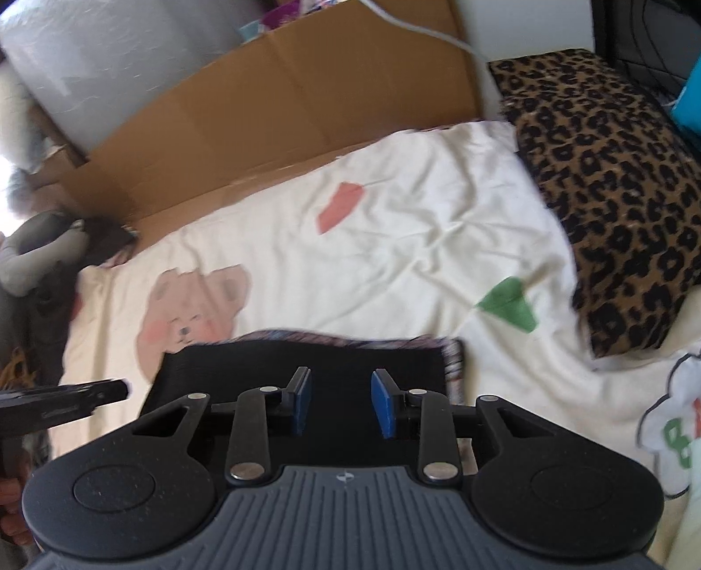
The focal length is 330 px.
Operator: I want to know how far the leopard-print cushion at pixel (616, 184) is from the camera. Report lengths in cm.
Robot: 18.8cm
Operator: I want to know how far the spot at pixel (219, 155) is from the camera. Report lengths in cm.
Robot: 51.7cm
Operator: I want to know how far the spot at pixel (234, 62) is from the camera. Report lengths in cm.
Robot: 37.2cm
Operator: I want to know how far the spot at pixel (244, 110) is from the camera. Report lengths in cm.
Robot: 44.1cm
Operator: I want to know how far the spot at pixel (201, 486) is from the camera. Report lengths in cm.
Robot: 4.8cm
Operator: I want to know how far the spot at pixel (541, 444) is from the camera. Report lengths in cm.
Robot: 6.0cm
